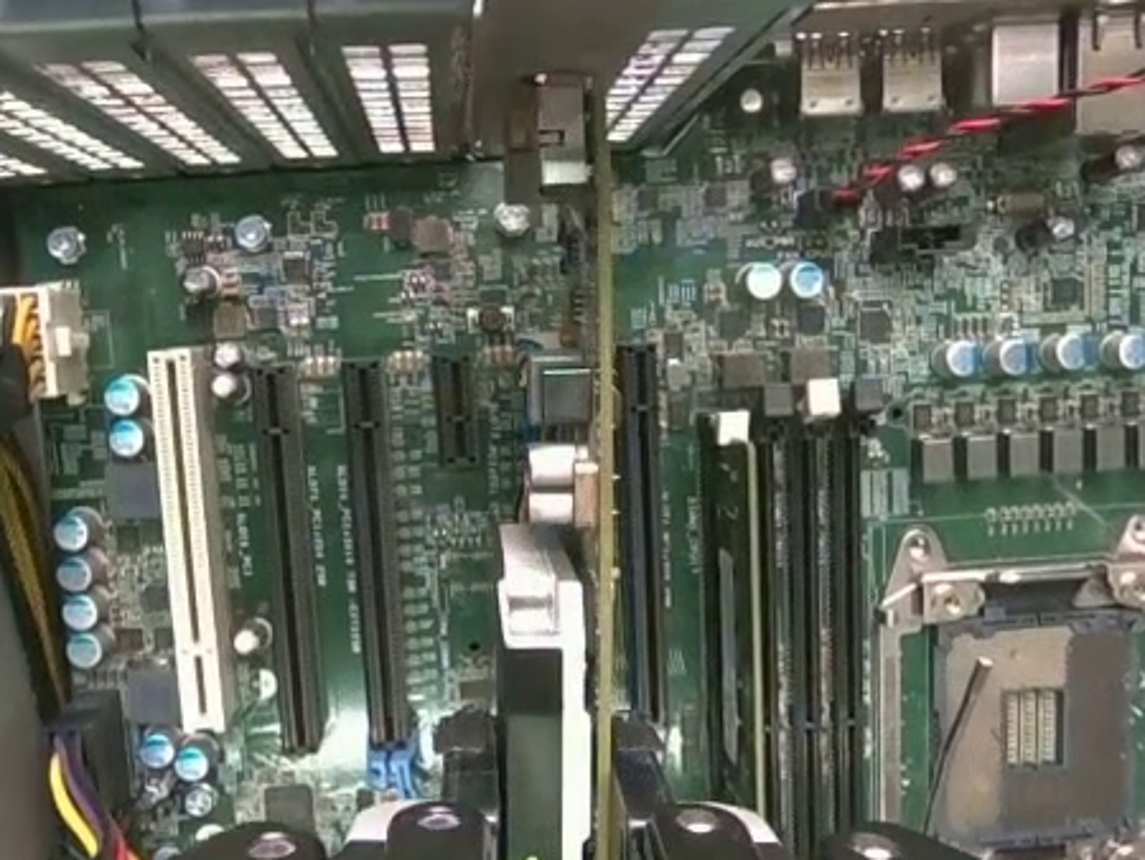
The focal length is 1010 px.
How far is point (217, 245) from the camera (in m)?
0.226
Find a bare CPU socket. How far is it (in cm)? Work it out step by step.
Pixel: (1029, 706)
Edge pixels: (1037, 846), (1040, 617)
Apparent span = √((1040 - 1037)² + (846 - 617)²) = 229 px
Physical span ≈ 5.8 cm
Depth = focal length × physical span / apparent span = 1010 × 5.8 / 229 = 25.6 cm
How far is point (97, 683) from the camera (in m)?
0.234
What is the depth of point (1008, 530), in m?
0.240
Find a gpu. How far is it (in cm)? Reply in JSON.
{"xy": [545, 629], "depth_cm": 13.0}
